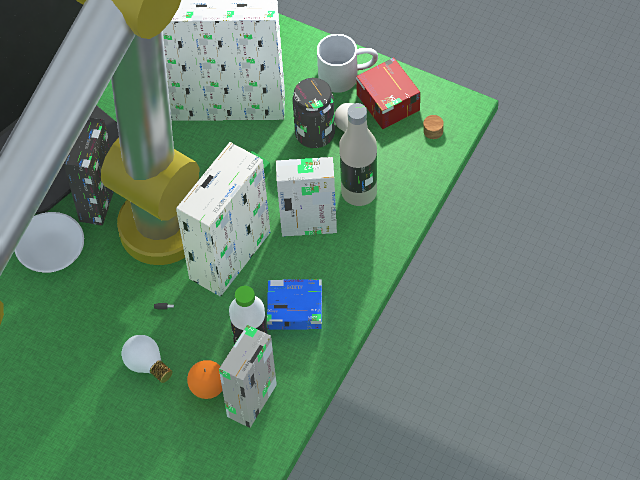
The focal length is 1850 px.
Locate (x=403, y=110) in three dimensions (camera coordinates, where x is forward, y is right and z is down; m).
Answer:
(3.140, 0.142, -0.219)

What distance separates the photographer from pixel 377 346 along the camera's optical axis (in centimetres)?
397.4

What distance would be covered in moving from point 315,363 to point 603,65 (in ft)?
5.496

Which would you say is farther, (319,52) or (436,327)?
(436,327)

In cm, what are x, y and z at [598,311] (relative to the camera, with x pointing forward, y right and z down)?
(400.0, 60.1, 15.4)

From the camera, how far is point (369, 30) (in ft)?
14.476

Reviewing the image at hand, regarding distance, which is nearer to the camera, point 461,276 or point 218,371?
point 218,371

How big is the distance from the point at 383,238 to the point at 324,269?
112mm

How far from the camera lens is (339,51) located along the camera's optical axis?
320.2 cm

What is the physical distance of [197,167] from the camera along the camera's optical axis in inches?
114.72

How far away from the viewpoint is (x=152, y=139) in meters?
2.782

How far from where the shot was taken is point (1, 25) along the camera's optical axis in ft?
9.229

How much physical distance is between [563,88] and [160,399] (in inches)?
68.21

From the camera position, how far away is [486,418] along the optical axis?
3.878 metres

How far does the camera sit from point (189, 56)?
118.79 inches

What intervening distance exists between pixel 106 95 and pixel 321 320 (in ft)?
1.928

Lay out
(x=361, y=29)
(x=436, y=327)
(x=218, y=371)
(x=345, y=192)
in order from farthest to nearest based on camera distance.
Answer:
1. (x=361, y=29)
2. (x=436, y=327)
3. (x=345, y=192)
4. (x=218, y=371)
